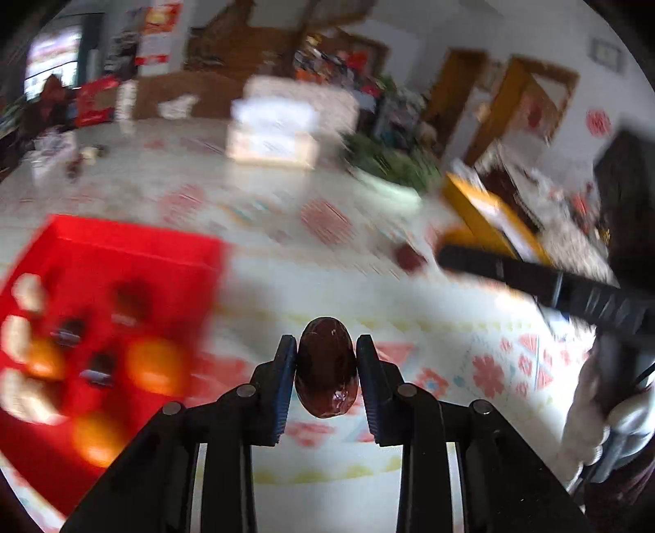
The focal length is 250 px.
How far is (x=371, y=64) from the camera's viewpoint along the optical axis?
3.351 metres

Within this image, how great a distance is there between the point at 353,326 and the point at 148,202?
279 millimetres

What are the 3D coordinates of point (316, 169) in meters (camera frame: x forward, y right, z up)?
(0.409, -0.018, 0.184)

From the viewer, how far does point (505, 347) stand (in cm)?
24.1

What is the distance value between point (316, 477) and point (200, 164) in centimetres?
41.6

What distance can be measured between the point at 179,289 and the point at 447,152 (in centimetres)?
342.0

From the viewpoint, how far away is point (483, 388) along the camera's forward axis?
0.637 feet

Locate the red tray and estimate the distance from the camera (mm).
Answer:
(135, 242), 181 mm

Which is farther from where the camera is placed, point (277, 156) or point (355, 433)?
point (277, 156)

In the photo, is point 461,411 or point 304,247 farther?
point 304,247

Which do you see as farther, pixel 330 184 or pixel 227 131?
pixel 227 131

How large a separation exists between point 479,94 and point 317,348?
339.1cm

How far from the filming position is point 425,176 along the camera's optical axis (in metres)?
0.432

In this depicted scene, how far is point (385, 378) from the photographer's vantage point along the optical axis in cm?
8.3

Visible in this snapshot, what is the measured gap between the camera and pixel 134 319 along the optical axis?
0.457 ft

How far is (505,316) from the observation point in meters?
0.282

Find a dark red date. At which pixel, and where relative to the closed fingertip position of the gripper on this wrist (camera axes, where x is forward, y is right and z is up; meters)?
(326, 365), offset (-0.028, 0.000, -0.003)

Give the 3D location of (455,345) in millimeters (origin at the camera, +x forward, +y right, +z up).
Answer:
(224, 130, -69)

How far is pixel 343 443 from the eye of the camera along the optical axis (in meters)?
0.140
